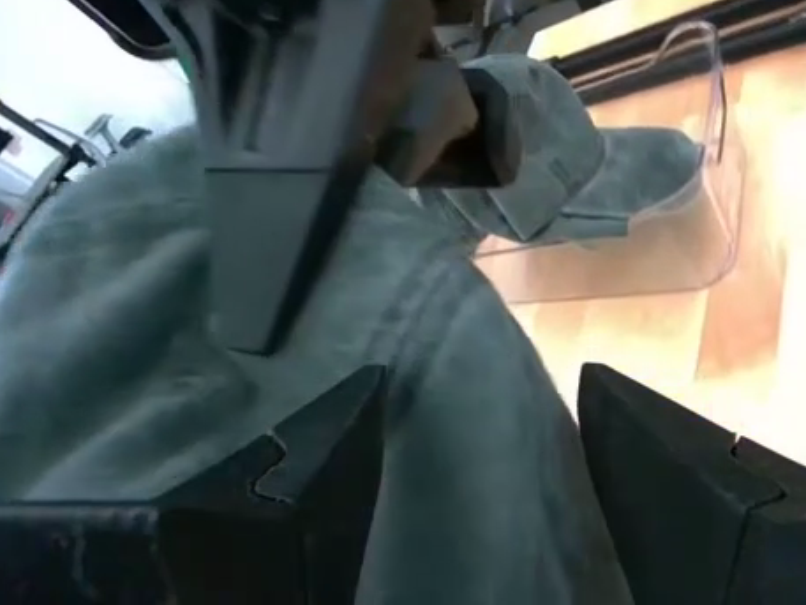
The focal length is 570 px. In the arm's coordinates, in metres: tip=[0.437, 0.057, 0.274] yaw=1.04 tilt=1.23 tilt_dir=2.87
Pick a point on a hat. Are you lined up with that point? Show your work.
Hat: pixel (448, 376)
Where the gripper would land if it went straight down: (488, 392)
Gap right in the picture ≈ -0.004 m
Gap up in the picture ≈ 0.000 m
Picture right, in the arm's axes = (cos(yaw), sin(yaw)) = (cos(1.04), sin(1.04)) = (0.506, 0.862)
Picture up, in the arm's axes = (-sin(yaw), cos(yaw)) = (-0.862, 0.506)
Move = gap right * picture right + gap up * picture up = -0.004 * (0.506, 0.862) + 0.000 * (-0.862, 0.506) = (-0.002, -0.003) m
Goal = tip + move = (0.437, 0.057) + (-0.002, -0.003) = (0.435, 0.054) m
Length of the move = sqrt((-0.002)^2 + (-0.003)^2) = 0.004 m
Lined up (within 0.02 m)? 0.004 < 0.02, so yes
